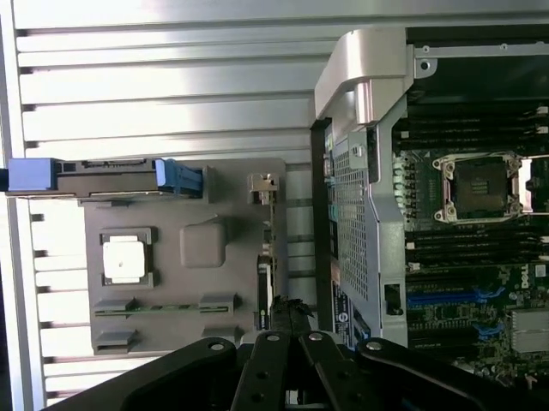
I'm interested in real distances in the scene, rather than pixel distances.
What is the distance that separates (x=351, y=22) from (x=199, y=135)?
21.1cm

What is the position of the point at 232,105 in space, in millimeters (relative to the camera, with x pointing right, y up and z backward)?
(-45, 115, -375)

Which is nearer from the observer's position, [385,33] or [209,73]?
[385,33]

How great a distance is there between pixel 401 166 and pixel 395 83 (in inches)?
6.54

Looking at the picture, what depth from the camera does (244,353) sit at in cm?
10.5

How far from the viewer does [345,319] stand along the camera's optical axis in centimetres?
36.8

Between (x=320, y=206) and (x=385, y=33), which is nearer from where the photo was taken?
(x=385, y=33)

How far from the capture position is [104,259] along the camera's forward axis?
0.352m

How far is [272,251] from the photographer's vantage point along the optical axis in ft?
0.968

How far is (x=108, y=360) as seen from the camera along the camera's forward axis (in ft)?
1.241

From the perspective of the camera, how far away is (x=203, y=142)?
0.376 meters

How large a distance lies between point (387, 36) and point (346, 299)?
262mm

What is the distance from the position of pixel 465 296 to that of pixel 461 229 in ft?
0.241

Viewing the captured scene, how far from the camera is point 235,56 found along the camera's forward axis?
37.4 cm

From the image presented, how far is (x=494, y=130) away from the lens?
1.188 ft

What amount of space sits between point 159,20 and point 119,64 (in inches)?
2.59

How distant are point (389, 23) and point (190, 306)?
0.382 metres

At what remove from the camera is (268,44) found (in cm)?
37.4

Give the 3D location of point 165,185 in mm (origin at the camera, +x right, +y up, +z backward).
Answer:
(-68, 15, -211)

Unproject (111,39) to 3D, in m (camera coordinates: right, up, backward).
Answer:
(-0.179, 0.188, -0.370)
